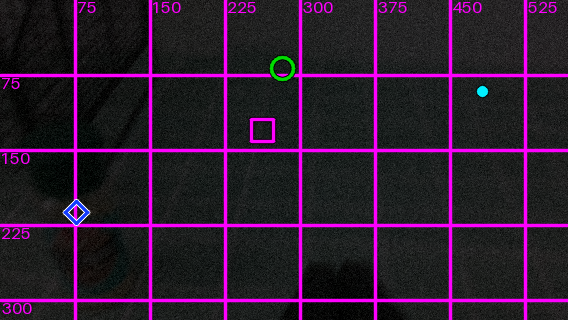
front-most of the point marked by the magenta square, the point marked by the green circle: point marked by the magenta square
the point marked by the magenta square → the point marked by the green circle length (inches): 4
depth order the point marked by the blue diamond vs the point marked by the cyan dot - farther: point marked by the cyan dot
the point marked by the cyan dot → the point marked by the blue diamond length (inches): 16
